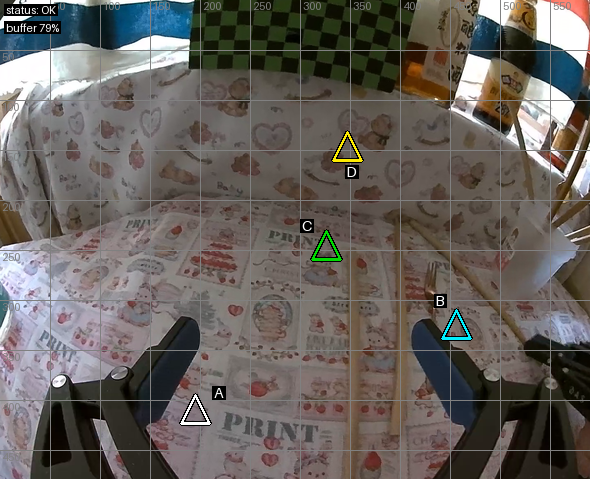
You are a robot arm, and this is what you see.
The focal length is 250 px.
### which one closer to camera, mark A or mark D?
mark A

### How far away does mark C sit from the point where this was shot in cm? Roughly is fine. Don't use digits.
twenty-four centimetres

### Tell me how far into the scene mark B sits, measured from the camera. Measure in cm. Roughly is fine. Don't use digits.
eighteen centimetres

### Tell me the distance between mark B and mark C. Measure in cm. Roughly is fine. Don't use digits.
fourteen centimetres

